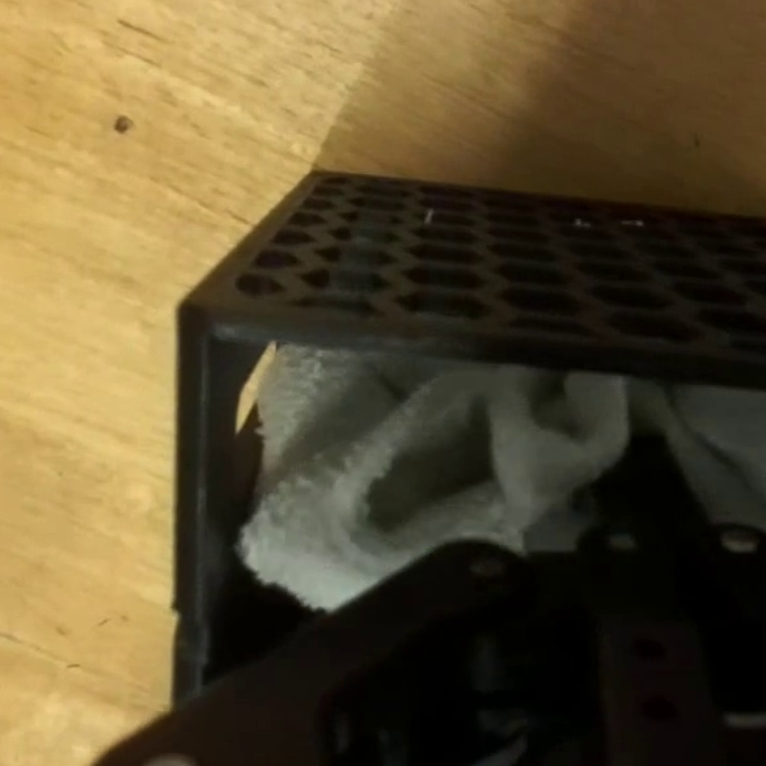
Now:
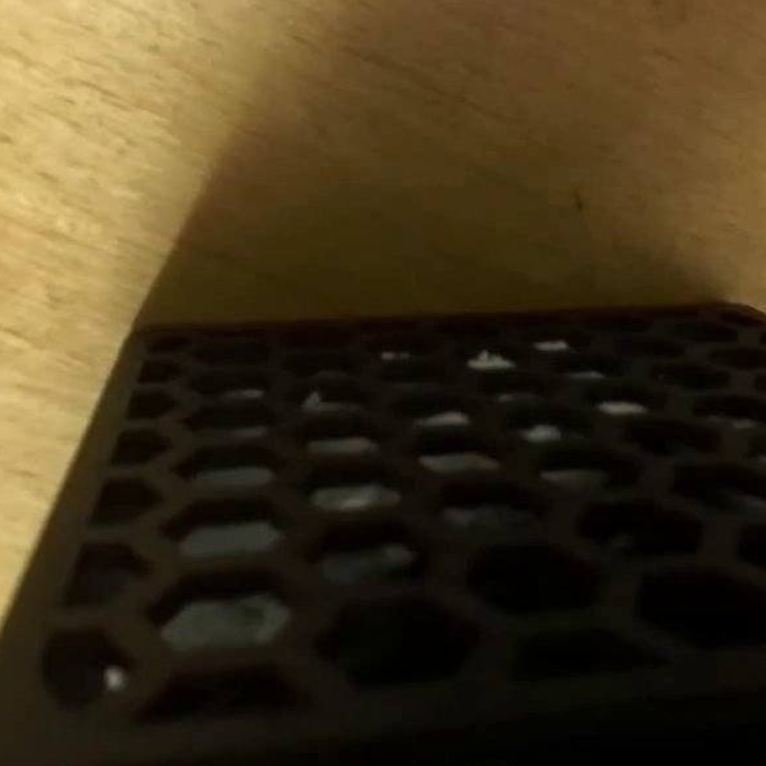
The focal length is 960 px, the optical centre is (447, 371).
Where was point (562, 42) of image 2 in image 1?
[686, 8]
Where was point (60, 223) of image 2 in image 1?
[295, 147]
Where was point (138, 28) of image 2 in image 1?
[358, 1]
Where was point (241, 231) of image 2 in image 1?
[425, 156]
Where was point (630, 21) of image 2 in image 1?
out of view
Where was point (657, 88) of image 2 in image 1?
out of view
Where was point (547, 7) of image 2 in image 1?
out of view
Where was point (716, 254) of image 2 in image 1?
out of view
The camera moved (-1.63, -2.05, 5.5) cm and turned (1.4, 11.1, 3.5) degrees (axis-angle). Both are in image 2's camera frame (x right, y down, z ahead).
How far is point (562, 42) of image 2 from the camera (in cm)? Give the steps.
Match in image 1: (686, 8)
Lens distortion: small
With the camera's turn undone = (686, 8) rotated by (-1.4, -11.1, -3.5) degrees = (473, 36)
Shift in x = 473 - 562 = -89 px
Pixels from centre = 473 - 447 = 26 px
Depth = (focal length * move right - pixels from centre * move ahead) / shift = (960 * (-1.63) - 26 * 5.5) / (-89) = (-1564.8 - 143) / (-89) = -1707.8 / (-89) = 19.2 cm
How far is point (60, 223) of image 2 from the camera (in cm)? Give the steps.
Match in image 1: (295, 147)
Lens distortion: small
With the camera's turn undone = (295, 147) rotated by (-1.4, -11.1, -3.5) degrees = (84, 176)
Shift in y = 176 - 223 = -47 px
Pixels from centre = 176 - 371 = -195 px
Depth = (focal length * move down - pixels from centre * move ahead) / shift = (960 * (-2.05) - (-195) * 5.5) / (-47) = (-1968 - (-1072.5)) / (-47) = -895.5 / (-47) = 19.1 cm
